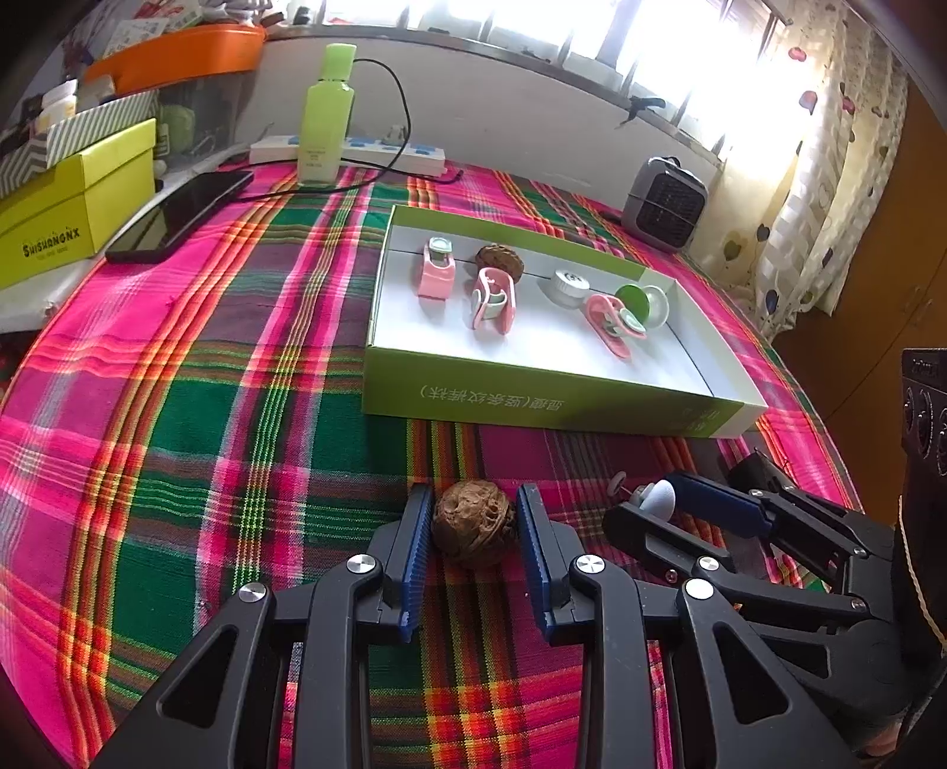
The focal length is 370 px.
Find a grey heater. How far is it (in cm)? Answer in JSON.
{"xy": [666, 204], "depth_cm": 41.0}
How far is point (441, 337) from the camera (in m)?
0.186
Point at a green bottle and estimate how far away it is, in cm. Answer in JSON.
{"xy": [327, 110], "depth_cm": 23.6}
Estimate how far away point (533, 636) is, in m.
0.105
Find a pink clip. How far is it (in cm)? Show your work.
Pixel: (495, 297)
Edge pixels: (471, 300), (515, 300)
Apparent span = 515 - 471 = 44 px
True span ≈ 2.5 cm
Distance from the camera = focal length · true span / apparent span = 370 · 2.5 / 44 = 21.0 cm
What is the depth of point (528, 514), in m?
0.100
